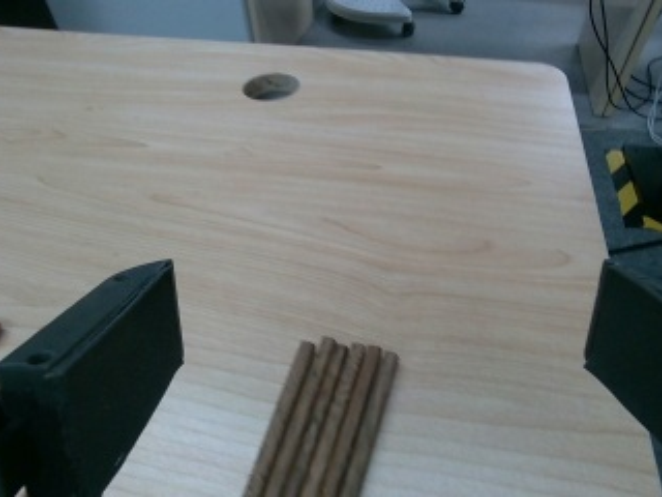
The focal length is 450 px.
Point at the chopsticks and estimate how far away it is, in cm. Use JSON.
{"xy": [329, 421], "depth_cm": 18.3}
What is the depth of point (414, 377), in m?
0.20
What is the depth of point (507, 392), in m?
0.20
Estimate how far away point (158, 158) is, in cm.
32.3
